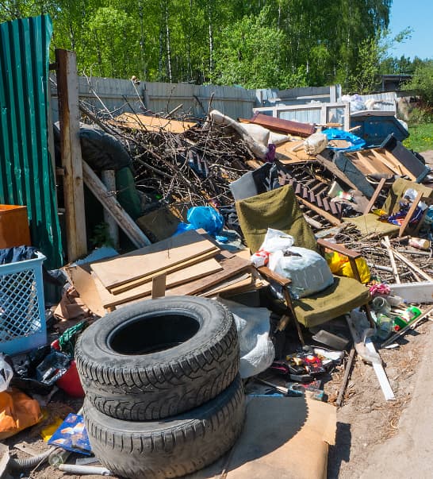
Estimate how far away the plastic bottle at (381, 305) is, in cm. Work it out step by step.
Edges: (371, 305), (390, 305)
Actual size ≈ 18.7 cm
Apparent size = 390 - 371 = 19 px
Focal length ≈ 440 px
Distance = focal length * actual size / apparent size = 440 * 18.7 / 19 = 433.1 cm
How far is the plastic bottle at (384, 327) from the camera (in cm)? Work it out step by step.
Edges: (382, 313), (383, 341)
Actual size ≈ 25.7 cm
Apparent size = sqrt((383 - 382)^2 + (341 - 313)^2) = 28 px
Distance = focal length * actual size / apparent size = 440 * 25.7 / 28 = 403.9 cm
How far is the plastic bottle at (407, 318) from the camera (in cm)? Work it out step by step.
Edges: (394, 328), (420, 309)
Actual size ≈ 31.8 cm
Apparent size = sqrt((420 - 394)^2 + (328 - 309)^2) = 32 px
Distance = focal length * actual size / apparent size = 440 * 31.8 / 32 = 437.2 cm
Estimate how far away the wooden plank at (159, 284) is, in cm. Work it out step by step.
Edges: (159, 274), (158, 297)
Actual size ≈ 17.6 cm
Apparent size = sqrt((159 - 158)^2 + (297 - 274)^2) = 23 px
Distance = focal length * actual size / apparent size = 440 * 17.6 / 23 = 336.7 cm
